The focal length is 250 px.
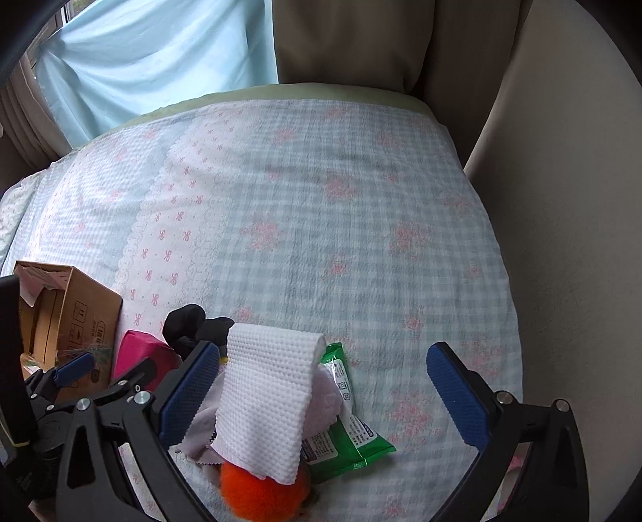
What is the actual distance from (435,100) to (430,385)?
2.072 ft

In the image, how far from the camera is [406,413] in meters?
0.20

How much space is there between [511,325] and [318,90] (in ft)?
1.90

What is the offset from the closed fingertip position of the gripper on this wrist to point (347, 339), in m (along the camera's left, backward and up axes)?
(-0.023, -0.101, -0.025)

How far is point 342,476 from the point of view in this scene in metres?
0.17

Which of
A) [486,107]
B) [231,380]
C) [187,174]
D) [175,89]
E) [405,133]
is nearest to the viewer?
[231,380]

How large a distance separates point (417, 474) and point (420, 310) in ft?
0.57

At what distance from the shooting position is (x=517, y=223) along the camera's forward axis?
384 millimetres

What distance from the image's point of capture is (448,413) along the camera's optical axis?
194mm

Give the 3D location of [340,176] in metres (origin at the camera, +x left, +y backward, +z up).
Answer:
(-0.025, -0.318, 0.135)

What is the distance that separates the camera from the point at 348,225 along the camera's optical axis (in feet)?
0.93

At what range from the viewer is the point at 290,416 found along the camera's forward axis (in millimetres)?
121

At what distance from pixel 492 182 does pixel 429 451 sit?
0.58m

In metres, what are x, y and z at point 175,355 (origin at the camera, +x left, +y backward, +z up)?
(0.154, -0.216, -0.084)

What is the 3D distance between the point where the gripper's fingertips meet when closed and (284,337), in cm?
2.8

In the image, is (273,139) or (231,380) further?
(273,139)

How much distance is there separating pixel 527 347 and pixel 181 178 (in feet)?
2.25

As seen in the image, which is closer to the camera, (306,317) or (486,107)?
(306,317)

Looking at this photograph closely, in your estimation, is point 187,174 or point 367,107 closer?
point 187,174

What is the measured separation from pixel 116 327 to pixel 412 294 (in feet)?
1.23

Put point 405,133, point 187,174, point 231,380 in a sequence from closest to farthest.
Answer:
point 231,380
point 187,174
point 405,133

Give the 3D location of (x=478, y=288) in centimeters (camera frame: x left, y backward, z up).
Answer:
(-18.0, -24.1, -1.6)

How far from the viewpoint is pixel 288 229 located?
0.931 feet

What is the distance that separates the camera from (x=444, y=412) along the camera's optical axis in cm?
19.5

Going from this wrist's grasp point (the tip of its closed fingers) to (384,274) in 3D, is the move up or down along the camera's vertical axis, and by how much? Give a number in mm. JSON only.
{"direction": "up", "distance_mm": 37}

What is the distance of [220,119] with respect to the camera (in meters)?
0.40

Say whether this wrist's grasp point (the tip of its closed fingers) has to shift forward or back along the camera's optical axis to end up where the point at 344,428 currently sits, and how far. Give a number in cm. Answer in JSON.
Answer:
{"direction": "forward", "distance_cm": 3.6}
